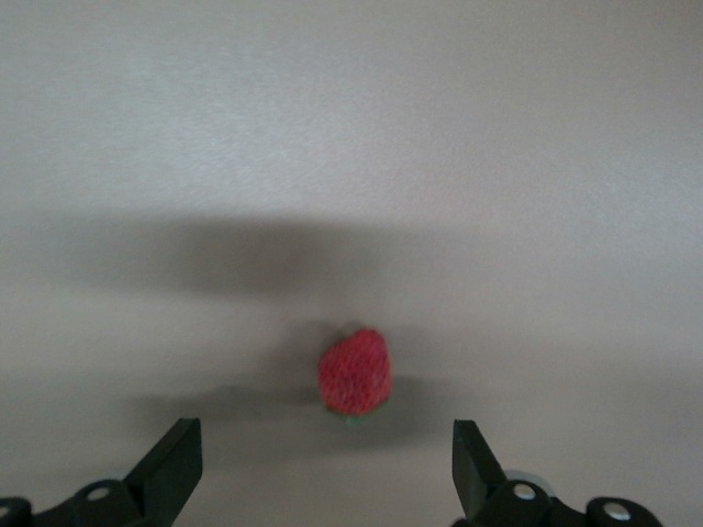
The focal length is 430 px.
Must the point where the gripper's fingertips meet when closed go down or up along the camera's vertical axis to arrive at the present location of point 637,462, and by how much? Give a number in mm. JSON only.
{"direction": "down", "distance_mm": 37}

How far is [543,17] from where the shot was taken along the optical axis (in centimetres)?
17.4

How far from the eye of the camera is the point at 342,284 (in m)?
0.174

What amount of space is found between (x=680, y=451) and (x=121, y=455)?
26.8cm

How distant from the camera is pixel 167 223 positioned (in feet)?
0.518

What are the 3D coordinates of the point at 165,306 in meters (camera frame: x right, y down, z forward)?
(-0.072, 0.015, 0.162)

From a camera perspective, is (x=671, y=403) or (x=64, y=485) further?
(x=671, y=403)

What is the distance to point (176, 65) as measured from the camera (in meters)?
0.151

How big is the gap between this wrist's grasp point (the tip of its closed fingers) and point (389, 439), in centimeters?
3.7

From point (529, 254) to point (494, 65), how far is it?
8.1 centimetres

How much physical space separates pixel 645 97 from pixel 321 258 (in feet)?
0.528

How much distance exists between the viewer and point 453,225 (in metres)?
0.179

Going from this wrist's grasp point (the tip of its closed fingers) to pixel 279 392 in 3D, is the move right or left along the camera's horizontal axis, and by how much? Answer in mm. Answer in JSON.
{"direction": "left", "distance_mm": 21}

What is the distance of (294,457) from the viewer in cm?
18.0

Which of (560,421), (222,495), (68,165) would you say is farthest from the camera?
(560,421)

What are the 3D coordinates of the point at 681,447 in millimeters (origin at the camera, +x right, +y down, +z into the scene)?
(170, 93, 219)

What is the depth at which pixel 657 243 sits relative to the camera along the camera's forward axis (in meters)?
0.199

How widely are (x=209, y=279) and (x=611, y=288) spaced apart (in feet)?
0.589

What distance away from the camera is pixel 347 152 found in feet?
0.546

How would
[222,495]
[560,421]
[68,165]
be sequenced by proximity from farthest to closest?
[560,421], [222,495], [68,165]

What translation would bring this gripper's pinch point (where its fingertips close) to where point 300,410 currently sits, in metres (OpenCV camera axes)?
(-0.012, -0.003, 0.014)

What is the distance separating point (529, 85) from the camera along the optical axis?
177 millimetres

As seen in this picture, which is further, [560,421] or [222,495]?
[560,421]

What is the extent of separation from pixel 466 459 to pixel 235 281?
0.103 metres

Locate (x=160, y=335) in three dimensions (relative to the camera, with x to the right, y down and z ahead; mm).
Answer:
(-75, 26, 163)

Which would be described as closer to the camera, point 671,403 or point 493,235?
point 493,235

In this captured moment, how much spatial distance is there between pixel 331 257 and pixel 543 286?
0.318 feet
